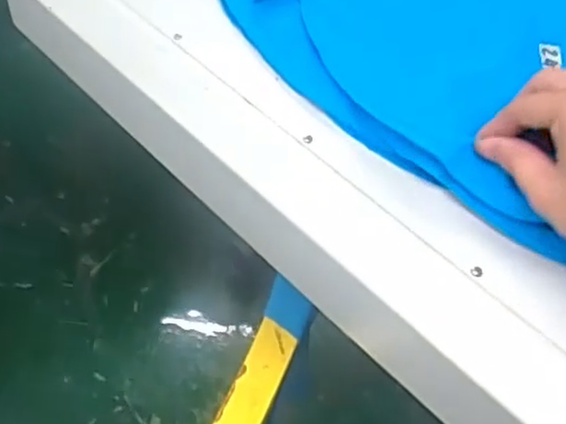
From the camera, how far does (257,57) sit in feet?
1.751

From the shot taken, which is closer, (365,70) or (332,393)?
(365,70)

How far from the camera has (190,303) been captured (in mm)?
1615

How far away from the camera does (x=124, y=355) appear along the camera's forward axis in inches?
59.59

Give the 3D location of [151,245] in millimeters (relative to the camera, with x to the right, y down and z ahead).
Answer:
(-322, 81, 1669)

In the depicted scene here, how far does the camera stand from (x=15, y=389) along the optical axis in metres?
1.410

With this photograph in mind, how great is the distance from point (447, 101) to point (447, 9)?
0.103 meters

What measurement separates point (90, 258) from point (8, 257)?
20.8 cm

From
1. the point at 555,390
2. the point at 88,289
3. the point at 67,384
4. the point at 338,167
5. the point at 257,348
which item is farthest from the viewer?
the point at 88,289

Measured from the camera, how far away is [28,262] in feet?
5.360

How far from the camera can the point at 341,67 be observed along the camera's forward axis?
510 mm

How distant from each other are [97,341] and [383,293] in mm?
1218

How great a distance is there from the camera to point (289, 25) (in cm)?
54.2

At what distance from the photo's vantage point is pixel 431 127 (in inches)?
18.37

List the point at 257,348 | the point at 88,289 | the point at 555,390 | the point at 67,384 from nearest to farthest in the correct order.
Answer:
the point at 555,390
the point at 257,348
the point at 67,384
the point at 88,289

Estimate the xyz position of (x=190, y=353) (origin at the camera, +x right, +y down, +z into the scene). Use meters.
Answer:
(-0.206, 0.314, 1.511)

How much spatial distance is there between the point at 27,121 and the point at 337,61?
1590 millimetres

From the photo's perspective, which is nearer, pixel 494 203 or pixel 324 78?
pixel 494 203

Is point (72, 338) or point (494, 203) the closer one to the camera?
point (494, 203)

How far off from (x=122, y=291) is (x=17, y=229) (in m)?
0.331

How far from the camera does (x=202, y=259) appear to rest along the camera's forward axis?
1641 millimetres

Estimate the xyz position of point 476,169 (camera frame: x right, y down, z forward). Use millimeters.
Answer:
(116, -25, 448)

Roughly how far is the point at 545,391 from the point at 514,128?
0.150m
